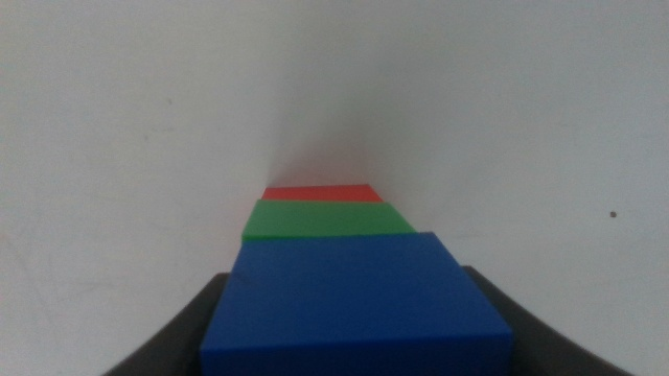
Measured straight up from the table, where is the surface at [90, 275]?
0.0 inches
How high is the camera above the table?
9.1 inches
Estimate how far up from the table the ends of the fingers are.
4.6 inches
